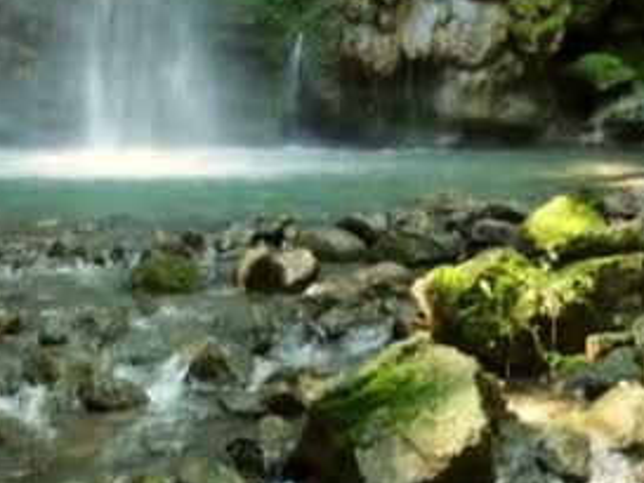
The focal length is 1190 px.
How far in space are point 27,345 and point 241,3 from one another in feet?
38.3

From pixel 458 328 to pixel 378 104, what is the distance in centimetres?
1114

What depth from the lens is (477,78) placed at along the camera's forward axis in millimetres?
16759

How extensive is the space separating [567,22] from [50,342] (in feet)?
39.8

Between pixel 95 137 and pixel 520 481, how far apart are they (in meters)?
13.3

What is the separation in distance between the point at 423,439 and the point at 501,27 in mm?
12713

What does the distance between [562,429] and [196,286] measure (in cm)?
330

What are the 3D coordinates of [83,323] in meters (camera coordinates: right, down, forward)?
(-1.40, 0.48, 6.98)

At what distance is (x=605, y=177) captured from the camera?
13.2m

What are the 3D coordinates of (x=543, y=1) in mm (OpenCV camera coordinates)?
(3089, -3355, 16690)

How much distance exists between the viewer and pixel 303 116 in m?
17.7

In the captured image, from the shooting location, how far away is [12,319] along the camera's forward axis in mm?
6927

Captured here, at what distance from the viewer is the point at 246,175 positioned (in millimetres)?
13740

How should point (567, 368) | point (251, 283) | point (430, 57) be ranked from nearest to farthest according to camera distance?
point (567, 368) < point (251, 283) < point (430, 57)

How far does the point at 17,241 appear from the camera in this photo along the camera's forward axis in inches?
367

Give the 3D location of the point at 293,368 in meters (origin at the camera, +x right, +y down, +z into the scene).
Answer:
(-0.15, 0.68, 6.37)

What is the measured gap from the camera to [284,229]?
944 cm

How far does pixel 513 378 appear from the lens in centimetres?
626

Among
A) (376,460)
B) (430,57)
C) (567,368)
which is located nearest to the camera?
(376,460)

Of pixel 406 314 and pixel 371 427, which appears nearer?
pixel 371 427

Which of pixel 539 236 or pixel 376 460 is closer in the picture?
pixel 376 460

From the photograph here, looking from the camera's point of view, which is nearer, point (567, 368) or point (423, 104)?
point (567, 368)

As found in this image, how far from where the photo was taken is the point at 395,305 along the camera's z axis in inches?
293
